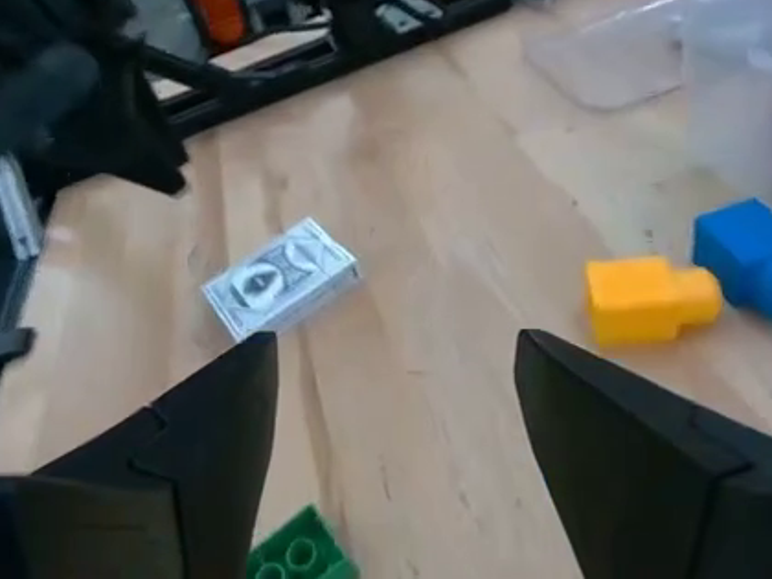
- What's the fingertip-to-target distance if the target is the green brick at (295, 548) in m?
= 0.184
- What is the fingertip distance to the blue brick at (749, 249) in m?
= 0.252
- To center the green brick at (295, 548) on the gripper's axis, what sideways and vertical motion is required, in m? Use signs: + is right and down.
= (-0.029, 0.153)
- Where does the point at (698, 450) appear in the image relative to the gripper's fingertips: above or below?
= below
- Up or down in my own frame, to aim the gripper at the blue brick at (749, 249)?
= down
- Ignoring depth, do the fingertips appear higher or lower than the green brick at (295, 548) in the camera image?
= higher
